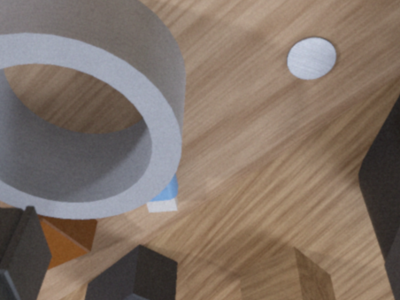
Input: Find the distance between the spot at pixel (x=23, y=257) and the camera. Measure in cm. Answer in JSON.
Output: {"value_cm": 10.2}
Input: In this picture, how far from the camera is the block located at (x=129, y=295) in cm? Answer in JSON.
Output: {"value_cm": 29.2}
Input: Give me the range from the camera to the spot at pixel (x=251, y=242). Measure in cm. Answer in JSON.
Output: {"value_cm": 31.6}
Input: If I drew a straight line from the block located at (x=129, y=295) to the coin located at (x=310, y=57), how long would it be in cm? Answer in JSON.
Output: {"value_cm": 18.4}
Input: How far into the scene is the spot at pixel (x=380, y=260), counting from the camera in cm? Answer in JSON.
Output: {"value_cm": 33.1}
